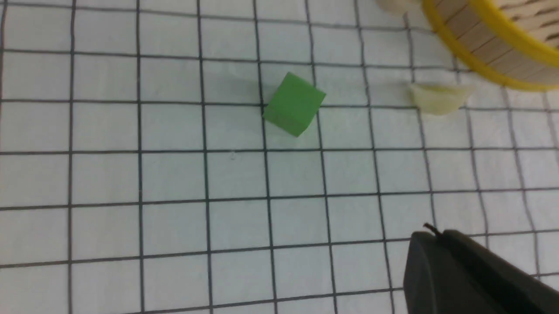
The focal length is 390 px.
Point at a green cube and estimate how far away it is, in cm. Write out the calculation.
Position in the image: (291, 109)
Endpoints: (280, 128), (308, 82)
Span in pixels = sqrt((308 - 280)**2 + (128 - 82)**2) = 54 px
Real span ~ 4.4 cm
Depth = focal length * real span / span in pixels = 390 * 4.4 / 54 = 31.8 cm
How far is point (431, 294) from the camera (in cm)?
9.0
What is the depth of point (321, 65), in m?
0.37
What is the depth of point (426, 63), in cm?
39.9
